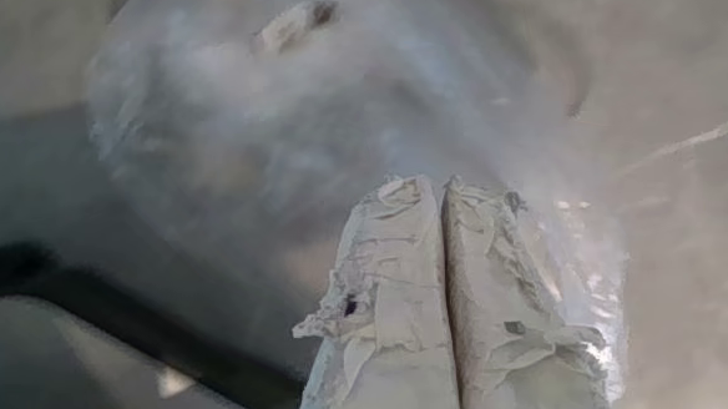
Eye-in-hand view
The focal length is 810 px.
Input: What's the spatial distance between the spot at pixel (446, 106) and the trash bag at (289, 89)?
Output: As the crow flies, the spot at pixel (446, 106) to the trash bag at (289, 89) is 13.5 centimetres.
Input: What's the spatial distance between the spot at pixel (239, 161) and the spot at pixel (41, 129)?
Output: As the crow flies, the spot at pixel (239, 161) to the spot at pixel (41, 129) is 17.8 centimetres.
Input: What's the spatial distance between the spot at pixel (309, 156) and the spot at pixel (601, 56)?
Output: As the crow flies, the spot at pixel (309, 156) to the spot at pixel (601, 56) is 26.2 centimetres.
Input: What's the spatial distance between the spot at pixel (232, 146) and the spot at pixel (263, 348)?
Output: As the crow flies, the spot at pixel (232, 146) to the spot at pixel (263, 348) is 18.8 centimetres.
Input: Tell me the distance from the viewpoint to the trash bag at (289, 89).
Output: The depth of the trash bag at (289, 89) is 69.7 centimetres.
